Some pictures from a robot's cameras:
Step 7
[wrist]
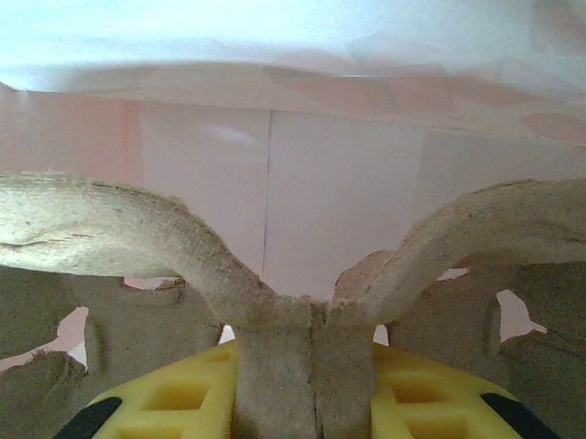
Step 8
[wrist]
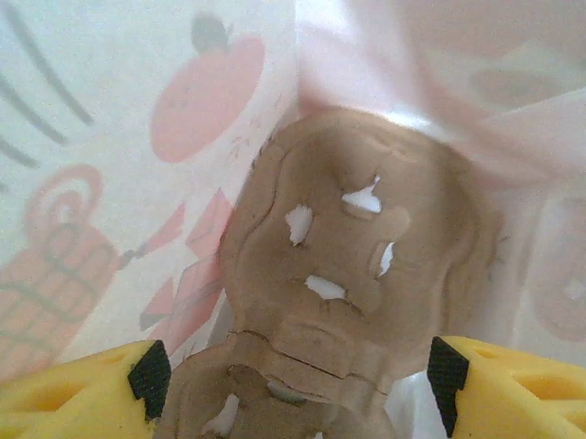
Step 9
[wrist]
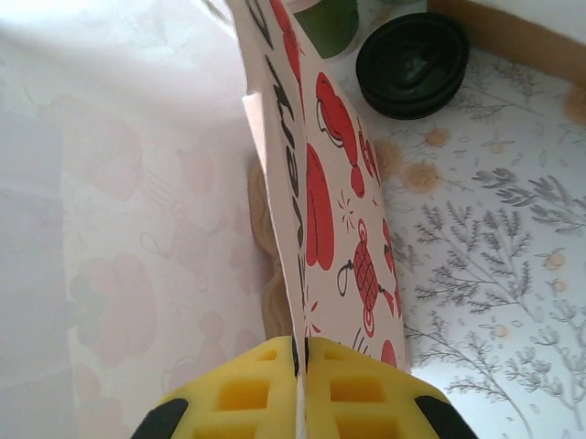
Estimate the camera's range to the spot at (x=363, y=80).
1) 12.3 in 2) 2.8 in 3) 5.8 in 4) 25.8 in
1
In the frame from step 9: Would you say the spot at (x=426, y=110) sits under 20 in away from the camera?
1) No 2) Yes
2
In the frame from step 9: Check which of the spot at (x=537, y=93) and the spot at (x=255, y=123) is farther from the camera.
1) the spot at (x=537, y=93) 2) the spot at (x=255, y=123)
1
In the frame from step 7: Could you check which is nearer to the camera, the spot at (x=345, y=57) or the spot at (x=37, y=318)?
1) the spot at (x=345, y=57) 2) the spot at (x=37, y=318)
2
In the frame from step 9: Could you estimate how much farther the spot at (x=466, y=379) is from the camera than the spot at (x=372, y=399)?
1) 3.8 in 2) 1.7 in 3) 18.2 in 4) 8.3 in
4
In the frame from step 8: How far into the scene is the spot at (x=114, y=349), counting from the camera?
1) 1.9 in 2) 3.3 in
2
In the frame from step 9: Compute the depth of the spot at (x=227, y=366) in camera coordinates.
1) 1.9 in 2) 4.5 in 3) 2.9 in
3
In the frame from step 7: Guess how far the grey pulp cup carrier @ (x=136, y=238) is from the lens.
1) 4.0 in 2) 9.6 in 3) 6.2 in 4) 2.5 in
4
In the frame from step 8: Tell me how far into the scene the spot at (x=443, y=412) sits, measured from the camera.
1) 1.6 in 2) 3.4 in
2
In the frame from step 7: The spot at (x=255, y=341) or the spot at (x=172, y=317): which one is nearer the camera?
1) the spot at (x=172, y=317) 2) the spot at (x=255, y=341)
2
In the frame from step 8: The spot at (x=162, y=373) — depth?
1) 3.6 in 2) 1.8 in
1
